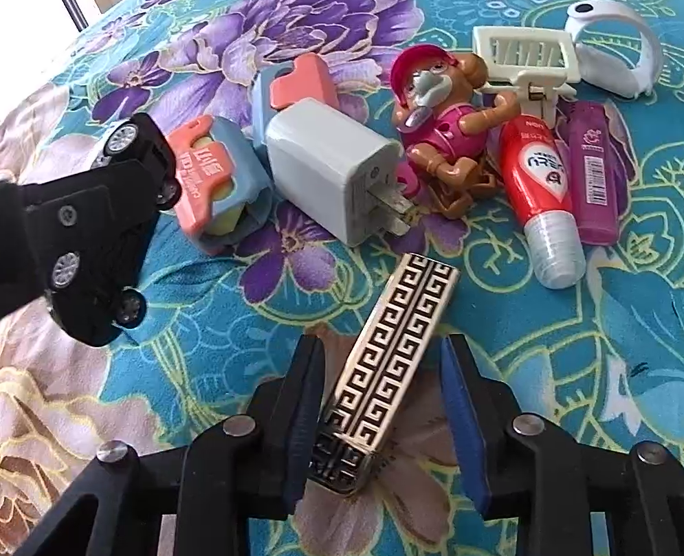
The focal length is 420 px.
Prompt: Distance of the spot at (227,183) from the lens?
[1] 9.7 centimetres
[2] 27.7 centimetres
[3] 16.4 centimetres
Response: 3

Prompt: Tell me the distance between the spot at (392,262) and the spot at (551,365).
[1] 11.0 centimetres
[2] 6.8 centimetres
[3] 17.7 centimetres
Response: 2

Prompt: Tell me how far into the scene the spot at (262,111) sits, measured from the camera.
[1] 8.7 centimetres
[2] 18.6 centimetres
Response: 2

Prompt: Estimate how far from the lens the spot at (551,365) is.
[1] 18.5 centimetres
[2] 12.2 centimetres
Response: 2

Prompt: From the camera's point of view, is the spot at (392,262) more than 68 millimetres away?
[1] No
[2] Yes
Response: 2

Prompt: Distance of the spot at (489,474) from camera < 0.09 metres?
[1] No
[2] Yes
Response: 2

